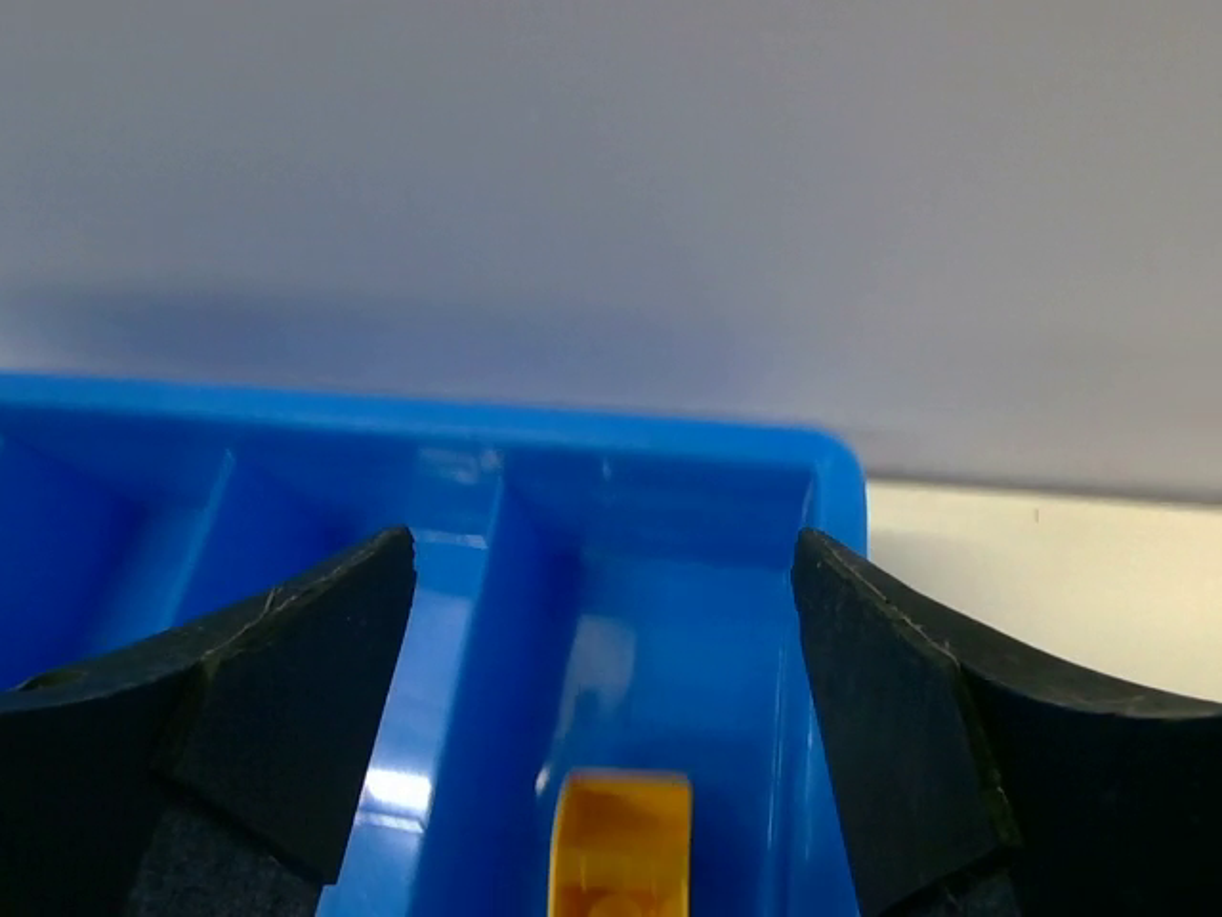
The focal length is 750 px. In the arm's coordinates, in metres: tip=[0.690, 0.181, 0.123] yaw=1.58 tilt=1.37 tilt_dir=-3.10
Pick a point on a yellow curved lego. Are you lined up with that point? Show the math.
Yellow curved lego: at (621, 831)
Spot straight below the gripper: (651, 659)
Error right in the image ≈ -0.003 m
Error up in the image ≈ -0.050 m
Image right, in the arm's axes = (cos(yaw), sin(yaw)) = (cos(1.58), sin(1.58)) = (-0.009, 1.000)
Image up, in the arm's axes = (-sin(yaw), cos(yaw)) = (-1.000, -0.009)
Move = error right × image right + error up × image up = -0.003 × (-0.009, 1.000) + (-0.050) × (-1.000, -0.009) = (0.050, -0.003) m
New position = tip + move = (0.690, 0.181) + (0.050, -0.003) = (0.740, 0.178) m
Distance to move = √(0.050² + (-0.003)²) = 0.050 m
Lined up (within 0.02 m)? 0.050 ≥ 0.02, so no
